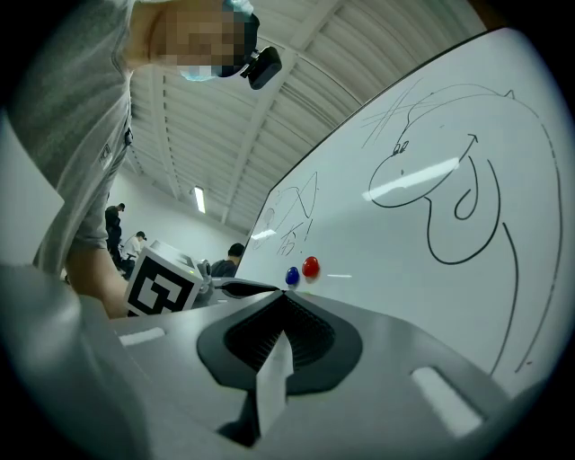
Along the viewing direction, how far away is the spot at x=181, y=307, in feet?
The image puts the spot at x=181, y=307 at a depth of 0.3 feet.

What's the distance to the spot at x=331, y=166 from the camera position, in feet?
From the look of it, the spot at x=331, y=166 is 0.9 feet from the camera.

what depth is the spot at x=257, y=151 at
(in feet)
From the look of it, the spot at x=257, y=151 is 6.0 feet from the camera.

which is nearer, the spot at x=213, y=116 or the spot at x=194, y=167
Between the spot at x=194, y=167 and the spot at x=213, y=116, the nearer to the camera turns out to be the spot at x=213, y=116.

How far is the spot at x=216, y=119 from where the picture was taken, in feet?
The image puts the spot at x=216, y=119 at a depth of 4.8 feet.

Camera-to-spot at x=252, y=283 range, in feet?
Measured from the camera, the spot at x=252, y=283 is 0.6 feet away.

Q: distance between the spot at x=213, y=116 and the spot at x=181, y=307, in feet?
The estimated distance from the spot at x=181, y=307 to the spot at x=213, y=116 is 7.4 feet.

